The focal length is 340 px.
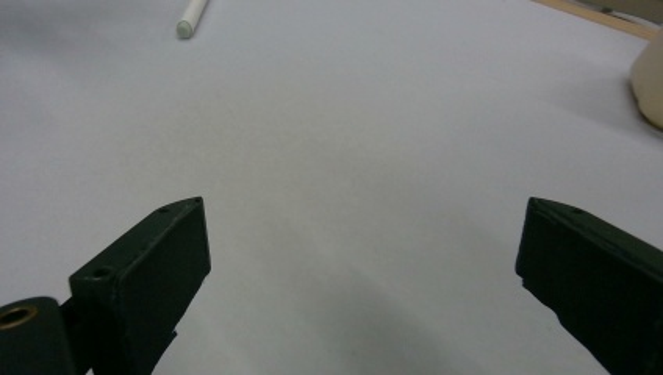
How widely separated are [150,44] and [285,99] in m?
0.127

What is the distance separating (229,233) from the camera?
6.18 inches

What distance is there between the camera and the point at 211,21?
0.291m

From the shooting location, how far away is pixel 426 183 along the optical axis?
0.599 ft

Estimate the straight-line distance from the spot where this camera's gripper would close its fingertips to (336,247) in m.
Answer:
0.047

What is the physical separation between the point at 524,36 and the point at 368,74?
0.162 m

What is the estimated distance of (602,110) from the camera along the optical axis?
233 mm

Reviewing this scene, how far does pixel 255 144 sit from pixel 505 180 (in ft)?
0.465

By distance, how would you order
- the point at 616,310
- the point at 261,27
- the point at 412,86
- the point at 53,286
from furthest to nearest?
the point at 261,27
the point at 412,86
the point at 53,286
the point at 616,310

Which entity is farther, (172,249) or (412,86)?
(412,86)

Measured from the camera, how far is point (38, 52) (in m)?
0.247

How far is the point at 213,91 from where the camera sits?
0.226 m

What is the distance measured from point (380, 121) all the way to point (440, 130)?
0.037 m

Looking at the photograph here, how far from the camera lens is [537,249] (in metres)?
0.086

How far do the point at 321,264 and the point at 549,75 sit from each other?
238 millimetres

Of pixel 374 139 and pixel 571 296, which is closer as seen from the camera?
pixel 571 296

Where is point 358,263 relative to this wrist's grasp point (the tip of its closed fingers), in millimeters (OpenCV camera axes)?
(4, 25, 38)

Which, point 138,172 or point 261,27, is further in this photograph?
point 261,27

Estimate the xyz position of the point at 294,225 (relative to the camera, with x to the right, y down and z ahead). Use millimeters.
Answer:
(-17, 18, 161)

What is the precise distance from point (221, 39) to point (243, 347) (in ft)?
0.778

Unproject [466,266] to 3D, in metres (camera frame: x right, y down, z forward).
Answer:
(0.061, 0.035, 0.152)

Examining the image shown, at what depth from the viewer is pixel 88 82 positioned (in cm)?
22.8

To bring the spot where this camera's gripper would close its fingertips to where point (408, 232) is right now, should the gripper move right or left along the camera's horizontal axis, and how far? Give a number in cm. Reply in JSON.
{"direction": "right", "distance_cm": 2.9}

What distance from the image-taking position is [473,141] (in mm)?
206

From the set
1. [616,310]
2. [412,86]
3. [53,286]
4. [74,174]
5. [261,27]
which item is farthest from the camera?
[261,27]

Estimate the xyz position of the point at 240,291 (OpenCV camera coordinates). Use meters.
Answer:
(-0.037, 0.042, 0.139)

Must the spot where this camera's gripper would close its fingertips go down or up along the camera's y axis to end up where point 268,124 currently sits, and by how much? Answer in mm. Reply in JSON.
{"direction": "up", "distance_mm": 47}
